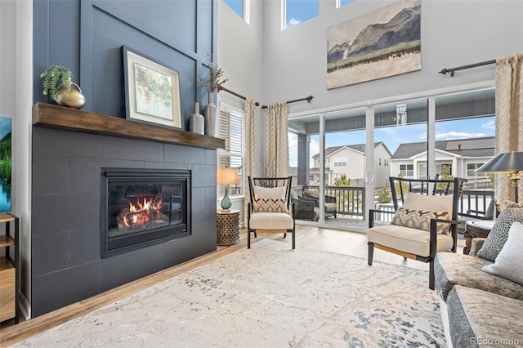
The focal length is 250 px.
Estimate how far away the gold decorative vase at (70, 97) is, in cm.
196.0
